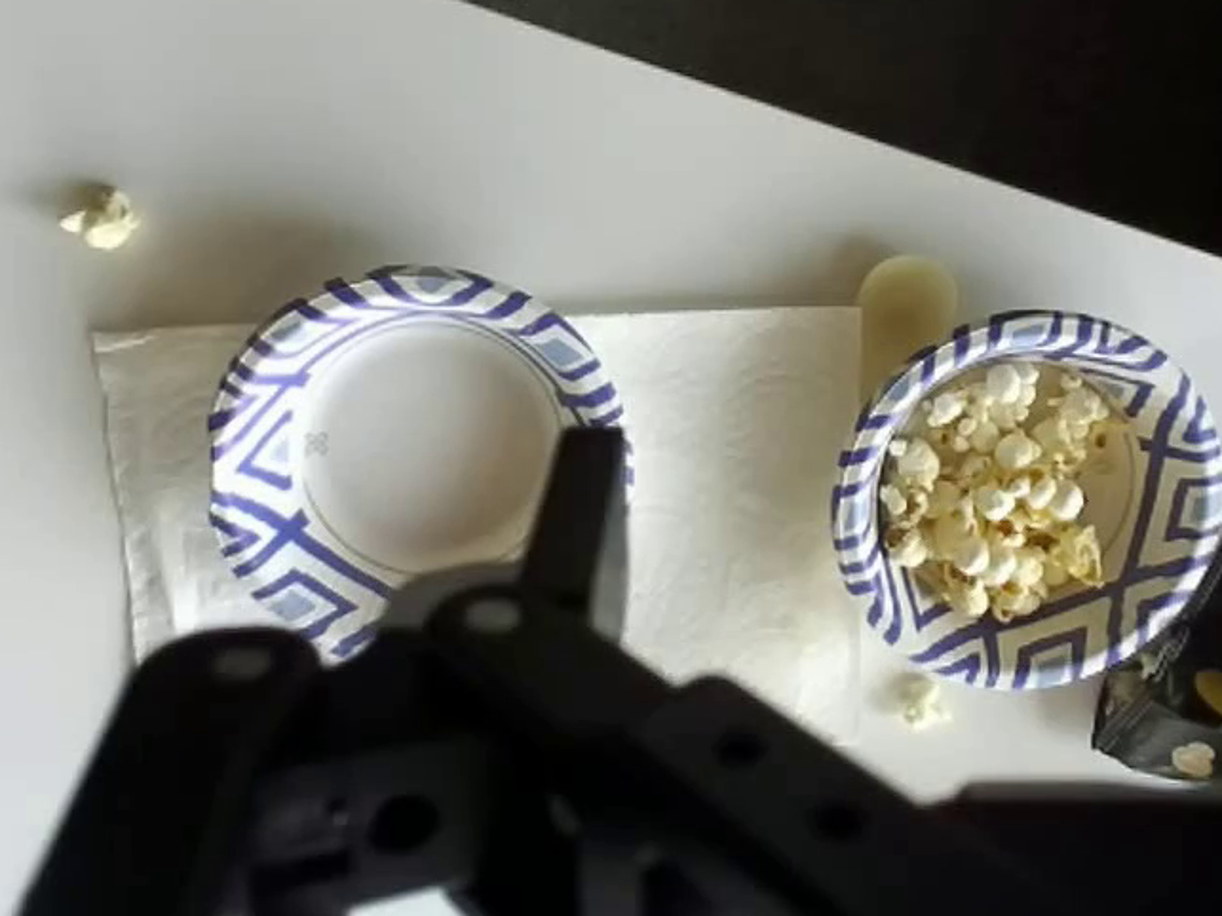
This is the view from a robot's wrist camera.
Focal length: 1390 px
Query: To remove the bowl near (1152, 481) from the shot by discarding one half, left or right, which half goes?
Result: right
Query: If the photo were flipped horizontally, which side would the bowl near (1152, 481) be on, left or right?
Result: left
